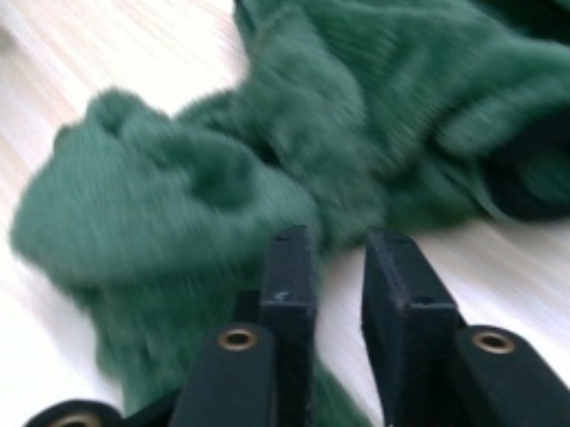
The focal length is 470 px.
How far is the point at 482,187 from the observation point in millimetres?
147

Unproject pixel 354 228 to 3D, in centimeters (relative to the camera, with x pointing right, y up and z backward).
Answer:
(2.2, -0.5, -14.9)

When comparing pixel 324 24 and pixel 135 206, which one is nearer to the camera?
pixel 135 206

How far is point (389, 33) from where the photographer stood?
150 millimetres

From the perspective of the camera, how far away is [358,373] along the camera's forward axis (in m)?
0.143

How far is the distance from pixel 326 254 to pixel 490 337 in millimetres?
87

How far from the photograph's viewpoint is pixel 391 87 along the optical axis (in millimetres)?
146

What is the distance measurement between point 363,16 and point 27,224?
0.119m

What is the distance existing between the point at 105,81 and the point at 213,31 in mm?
56

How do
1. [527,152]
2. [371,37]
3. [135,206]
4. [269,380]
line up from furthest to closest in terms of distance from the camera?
[371,37] > [527,152] > [135,206] > [269,380]

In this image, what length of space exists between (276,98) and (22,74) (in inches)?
5.68

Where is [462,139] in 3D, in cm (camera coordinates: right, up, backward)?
(5.2, 2.2, -13.8)

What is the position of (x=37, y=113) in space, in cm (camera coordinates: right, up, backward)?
(-10.9, 4.4, -21.0)

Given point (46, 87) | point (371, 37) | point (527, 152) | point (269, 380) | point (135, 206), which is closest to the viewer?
point (269, 380)

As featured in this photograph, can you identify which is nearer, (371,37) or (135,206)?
(135,206)

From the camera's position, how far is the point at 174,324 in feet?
0.363

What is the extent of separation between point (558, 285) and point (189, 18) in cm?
19.9

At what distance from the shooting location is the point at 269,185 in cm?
12.9

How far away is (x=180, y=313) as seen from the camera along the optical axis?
0.111m

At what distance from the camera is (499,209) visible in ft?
0.483

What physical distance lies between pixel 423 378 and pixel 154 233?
0.063 m

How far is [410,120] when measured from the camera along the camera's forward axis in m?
0.144
